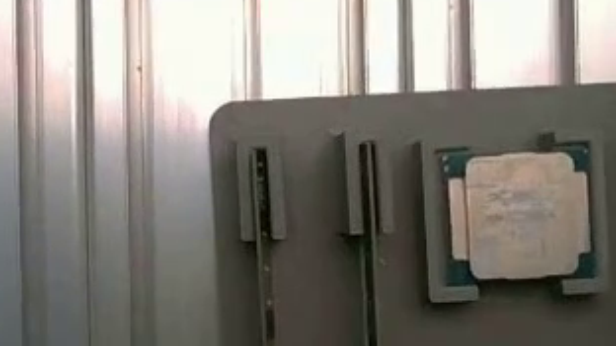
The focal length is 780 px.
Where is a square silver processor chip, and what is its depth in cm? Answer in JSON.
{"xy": [522, 202], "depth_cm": 26.9}
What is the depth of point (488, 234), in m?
0.269
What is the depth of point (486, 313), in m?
0.282
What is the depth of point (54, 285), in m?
0.285
